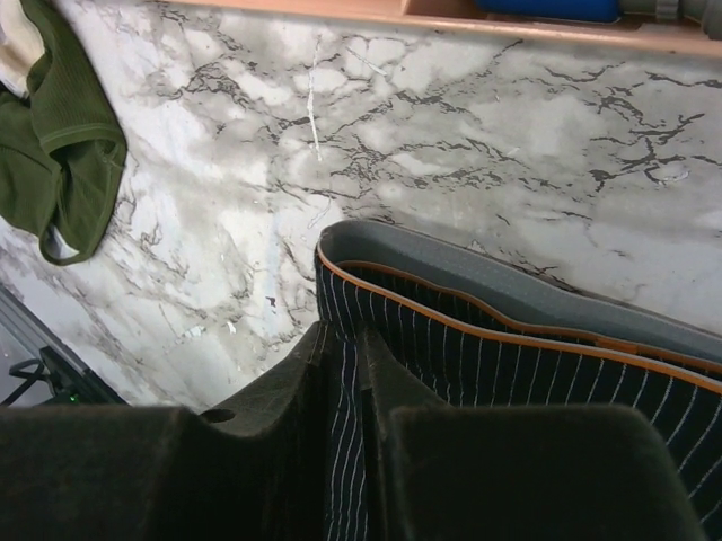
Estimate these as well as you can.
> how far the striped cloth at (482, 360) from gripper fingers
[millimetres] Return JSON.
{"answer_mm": 45}
